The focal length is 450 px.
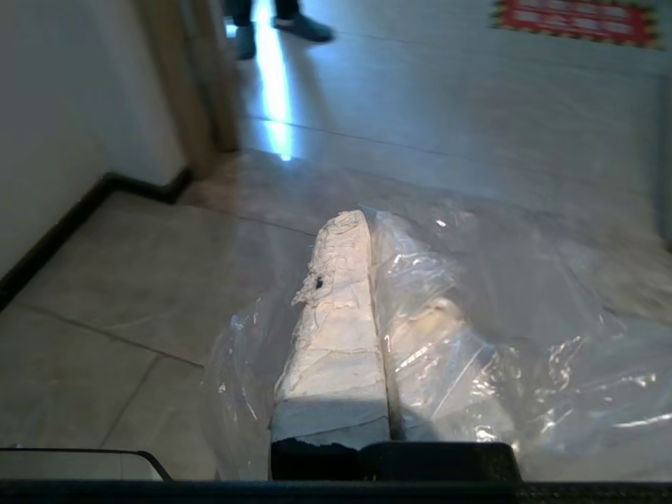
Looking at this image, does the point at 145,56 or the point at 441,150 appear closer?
the point at 145,56

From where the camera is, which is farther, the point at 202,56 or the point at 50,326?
the point at 202,56

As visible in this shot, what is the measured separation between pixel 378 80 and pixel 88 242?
103.6 centimetres

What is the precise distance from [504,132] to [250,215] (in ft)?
2.68

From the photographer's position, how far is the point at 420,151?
130.1 cm

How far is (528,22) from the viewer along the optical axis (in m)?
1.88

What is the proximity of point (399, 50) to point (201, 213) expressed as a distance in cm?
103.4

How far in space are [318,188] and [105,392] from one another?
0.67m

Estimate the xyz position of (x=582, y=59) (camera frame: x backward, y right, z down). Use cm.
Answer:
(-170.4, 92.7, -72.6)

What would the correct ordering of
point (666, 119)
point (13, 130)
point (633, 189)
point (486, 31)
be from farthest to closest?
point (486, 31) → point (666, 119) → point (633, 189) → point (13, 130)

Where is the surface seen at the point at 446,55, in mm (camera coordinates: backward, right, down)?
(-1669, 405, -726)

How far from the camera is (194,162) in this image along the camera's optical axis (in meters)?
1.15

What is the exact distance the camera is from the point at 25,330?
2.917 feet

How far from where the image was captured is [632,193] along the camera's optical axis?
1.21 meters

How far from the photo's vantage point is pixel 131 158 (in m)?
1.06

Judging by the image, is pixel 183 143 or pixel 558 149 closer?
pixel 183 143

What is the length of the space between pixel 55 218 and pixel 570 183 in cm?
129.7

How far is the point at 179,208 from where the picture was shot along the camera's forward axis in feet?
3.64

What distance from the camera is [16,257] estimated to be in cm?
94.2

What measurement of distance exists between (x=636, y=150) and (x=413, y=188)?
2.330 feet

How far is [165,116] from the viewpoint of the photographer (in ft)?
3.36

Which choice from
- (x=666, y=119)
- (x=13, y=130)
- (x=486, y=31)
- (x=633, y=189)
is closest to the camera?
(x=13, y=130)

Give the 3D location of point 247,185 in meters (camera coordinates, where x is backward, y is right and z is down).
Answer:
(-1.172, -0.232, -0.174)
